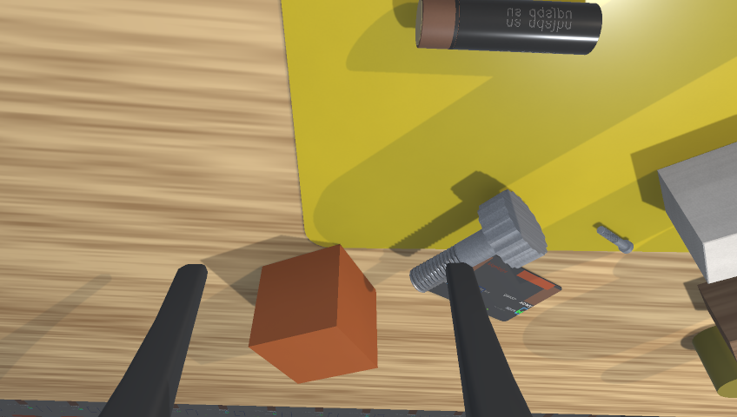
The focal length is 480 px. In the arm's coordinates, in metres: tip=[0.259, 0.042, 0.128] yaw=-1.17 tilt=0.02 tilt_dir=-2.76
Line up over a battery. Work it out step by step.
Battery: pixel (508, 25)
Where the gripper would land: (339, 56)
Gap right in the image ≈ 0.061 m
Gap up in the image ≈ 0.021 m
Image right, in the arm's axes = (cos(yaw), sin(yaw)) = (cos(-1.17), sin(-1.17)) = (0.390, -0.921)
Image up, in the arm's axes = (-sin(yaw), cos(yaw)) = (0.921, 0.390)
Move = gap right · image right + gap up · image up = 0.061 · (0.390, -0.921) + 0.021 · (0.921, 0.390) = (0.043, -0.048) m
Goal = tip + move = (0.259, 0.042) + (0.043, -0.048) = (0.302, -0.006) m
Length of the move = √(0.043² + (-0.048)²) = 0.064 m
Lined up to begin with (within 0.02 m)? 0.064 ≥ 0.02, so no
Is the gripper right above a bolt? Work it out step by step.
Bolt: pixel (501, 232)
Where the gripper would land: (339, 56)
Gap right in the image ≈ 0.077 m
Gap up in the image ≈ -0.077 m
Image right, in the arm's axes = (cos(yaw), sin(yaw)) = (cos(-1.17), sin(-1.17)) = (0.390, -0.921)
Image up, in the arm's axes = (-sin(yaw), cos(yaw)) = (0.921, 0.390)
Move = gap right · image right + gap up · image up = 0.077 · (0.390, -0.921) + (-0.077) · (0.921, 0.390) = (-0.041, -0.101) m
Goal = tip + move = (0.259, 0.042) + (-0.041, -0.101) = (0.218, -0.059) m
Length of the move = √((-0.041)² + (-0.101)²) = 0.109 m
Lined up (within 0.02 m)? 0.109 ≥ 0.02, so no
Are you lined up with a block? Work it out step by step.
Block: pixel (315, 316)
Where the gripper would land: (339, 56)
Gap right in the image ≈ -0.017 m
Gap up in the image ≈ -0.129 m
Image right, in the arm's axes = (cos(yaw), sin(yaw)) = (cos(-1.17), sin(-1.17)) = (0.390, -0.921)
Image up, in the arm's axes = (-sin(yaw), cos(yaw)) = (0.921, 0.390)
Move = gap right · image right + gap up · image up = -0.017 · (0.390, -0.921) + (-0.129) · (0.921, 0.390) = (-0.125, -0.035) m
Goal = tip + move = (0.259, 0.042) + (-0.125, -0.035) = (0.134, 0.007) m
Length of the move = √((-0.125)² + (-0.035)²) = 0.130 m
Lined up (within 0.02 m)? 0.130 ≥ 0.02, so no
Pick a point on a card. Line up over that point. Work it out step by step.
Card: pixel (507, 288)
Where the gripper would land: (339, 56)
Gap right in the image ≈ 0.106 m
Gap up in the image ≈ -0.172 m
Image right, in the arm's axes = (cos(yaw), sin(yaw)) = (cos(-1.17), sin(-1.17)) = (0.390, -0.921)
Image up, in the arm's axes = (-sin(yaw), cos(yaw)) = (0.921, 0.390)
Move = gap right · image right + gap up · image up = 0.106 · (0.390, -0.921) + (-0.172) · (0.921, 0.390) = (-0.117, -0.165) m
Goal = tip + move = (0.259, 0.042) + (-0.117, -0.165) = (0.142, -0.123) m
Length of the move = √((-0.117)² + (-0.165)²) = 0.202 m
Lined up to begin with (within 0.02 m)? 0.202 ≥ 0.02, so no
